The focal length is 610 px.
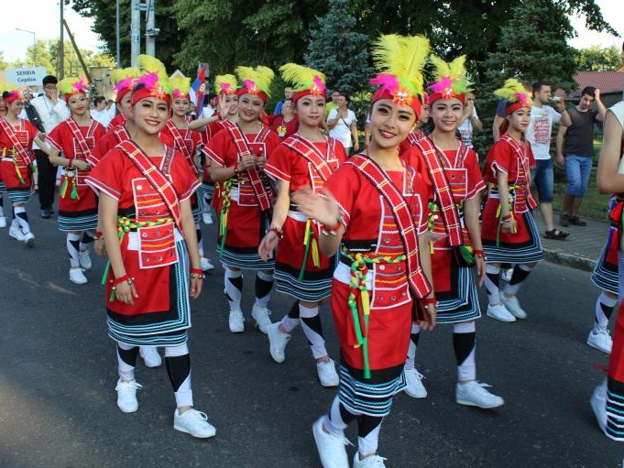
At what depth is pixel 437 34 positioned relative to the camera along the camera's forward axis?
18347 mm

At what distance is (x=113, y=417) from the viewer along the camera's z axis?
3.93m

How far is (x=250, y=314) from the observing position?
19.8 ft

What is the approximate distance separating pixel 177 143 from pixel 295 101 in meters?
2.86

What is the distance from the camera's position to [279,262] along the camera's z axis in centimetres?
475

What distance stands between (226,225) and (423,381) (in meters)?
2.20

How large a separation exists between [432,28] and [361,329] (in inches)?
674

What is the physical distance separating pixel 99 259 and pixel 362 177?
6.08 meters

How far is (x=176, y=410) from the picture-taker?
3810mm

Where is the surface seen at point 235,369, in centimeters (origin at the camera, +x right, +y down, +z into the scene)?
(-58, 104, 470)

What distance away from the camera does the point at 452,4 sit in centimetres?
1789

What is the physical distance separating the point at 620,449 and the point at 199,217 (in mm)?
5250

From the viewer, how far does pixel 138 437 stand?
368 cm

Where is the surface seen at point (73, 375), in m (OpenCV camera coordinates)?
(-1.77, 1.05, 4.55)

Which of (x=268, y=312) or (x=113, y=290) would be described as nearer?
(x=113, y=290)

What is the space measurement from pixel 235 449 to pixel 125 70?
3.68 meters

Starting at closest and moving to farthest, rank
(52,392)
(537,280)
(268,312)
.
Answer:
(52,392) → (268,312) → (537,280)

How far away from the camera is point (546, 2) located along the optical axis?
54.8 feet

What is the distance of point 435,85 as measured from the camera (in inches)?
164

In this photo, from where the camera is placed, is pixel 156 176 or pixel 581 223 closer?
pixel 156 176

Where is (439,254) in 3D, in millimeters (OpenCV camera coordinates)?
(834, 132, 4012)

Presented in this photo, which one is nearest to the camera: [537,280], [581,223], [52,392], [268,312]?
[52,392]
